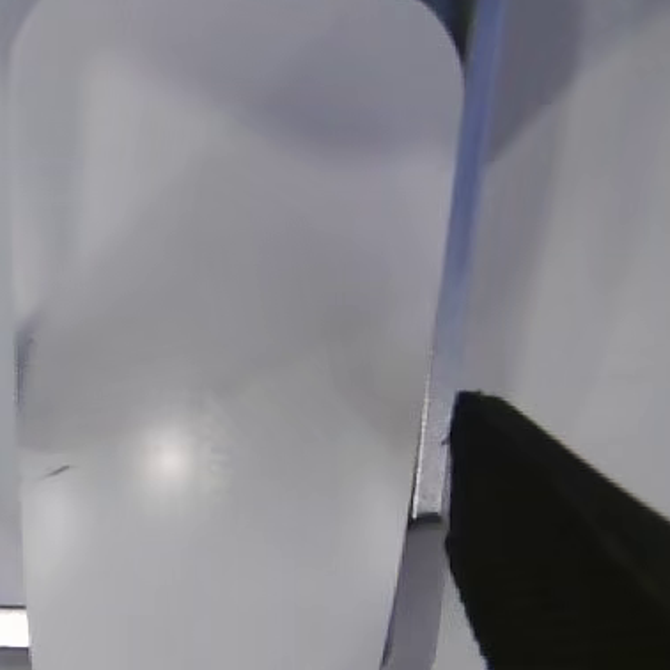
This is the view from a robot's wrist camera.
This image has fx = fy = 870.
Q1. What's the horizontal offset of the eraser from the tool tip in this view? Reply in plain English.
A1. Approximately 0.3 centimetres right.

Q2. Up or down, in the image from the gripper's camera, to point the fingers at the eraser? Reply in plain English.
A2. Up, in the camera frame.

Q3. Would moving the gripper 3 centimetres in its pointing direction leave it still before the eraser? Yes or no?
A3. No.

